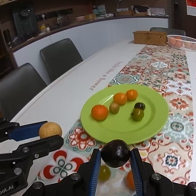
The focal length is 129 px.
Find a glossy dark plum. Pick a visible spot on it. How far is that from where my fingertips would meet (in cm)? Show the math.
Where the fingertips would meet: pixel (116, 152), depth ~ 12.9 cm
Glossy dark plum: pixel (116, 153), depth ~ 11.4 cm
Forward = object depth - fingertip depth = 11.4 - 12.9 = -1.5 cm
Right of the fingertips ~ 0.0 cm
Down from the fingertips ~ -0.3 cm
Total distance = sqrt(forward**2 + right**2 + down**2) = sqrt((-1.5)**2 + 0.0**2 + (-0.3)**2) = 1.5 cm
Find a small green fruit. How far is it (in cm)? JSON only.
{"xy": [104, 173], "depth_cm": 20.4}
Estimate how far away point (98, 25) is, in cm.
141.0
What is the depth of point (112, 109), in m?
0.32
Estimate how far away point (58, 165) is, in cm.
24.4
